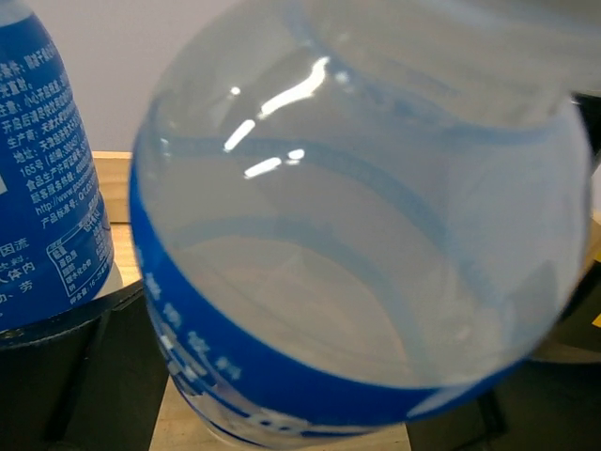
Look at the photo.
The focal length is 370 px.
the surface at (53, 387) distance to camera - 6.9 cm
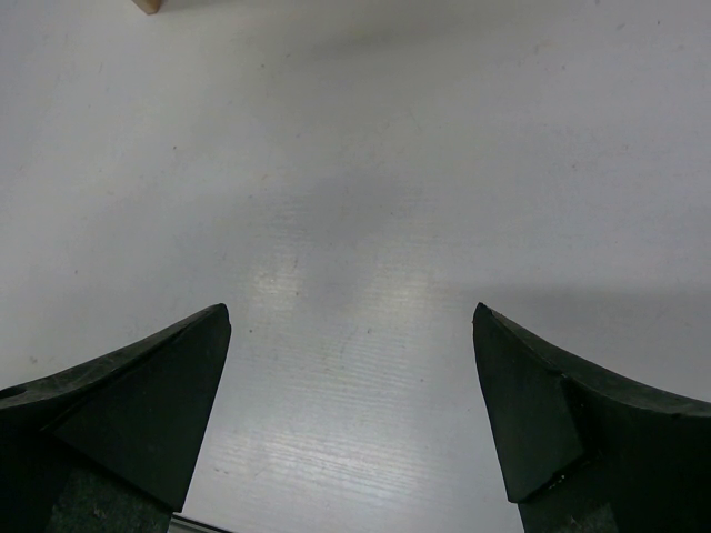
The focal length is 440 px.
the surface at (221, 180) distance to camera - 35.3 cm
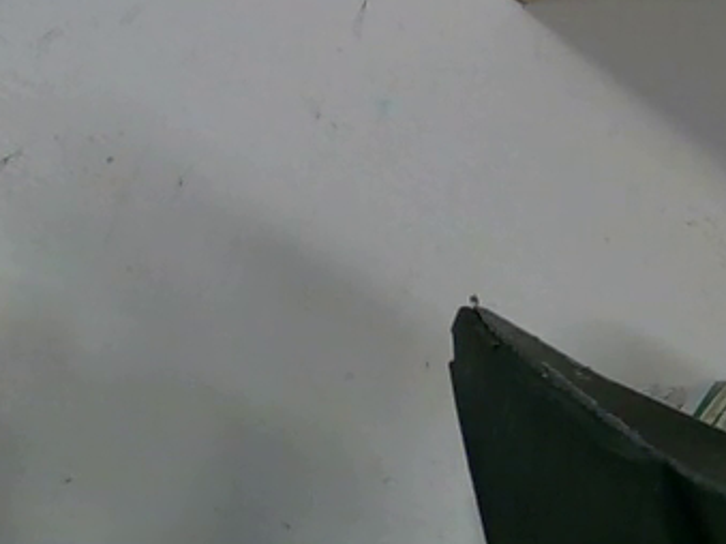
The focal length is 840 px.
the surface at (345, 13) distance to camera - 28.5 cm
